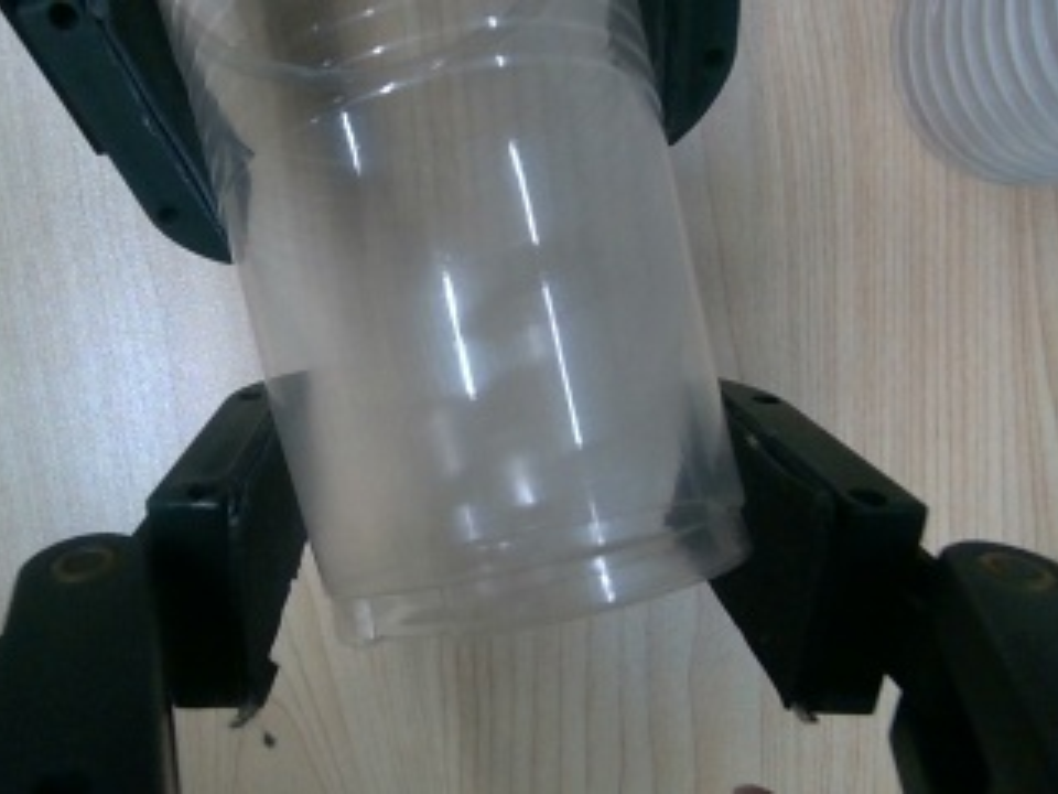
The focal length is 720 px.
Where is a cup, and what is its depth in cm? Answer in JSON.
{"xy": [487, 332], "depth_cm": 7.3}
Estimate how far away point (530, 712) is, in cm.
18.7
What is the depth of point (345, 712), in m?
0.182
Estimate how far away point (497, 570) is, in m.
0.073
